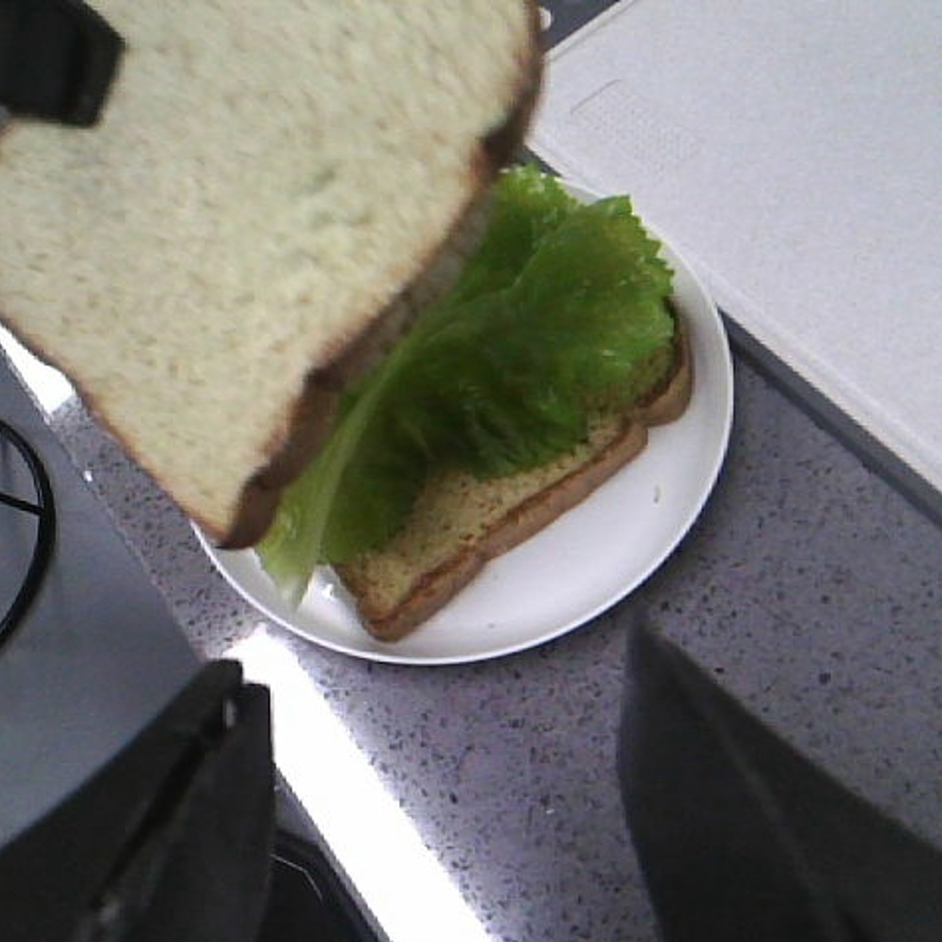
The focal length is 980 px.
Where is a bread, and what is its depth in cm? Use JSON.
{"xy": [209, 253], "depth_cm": 21.0}
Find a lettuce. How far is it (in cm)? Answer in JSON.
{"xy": [553, 328], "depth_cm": 30.2}
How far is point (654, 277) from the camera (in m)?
0.303
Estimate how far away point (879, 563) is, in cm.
29.3
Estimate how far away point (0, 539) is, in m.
1.299
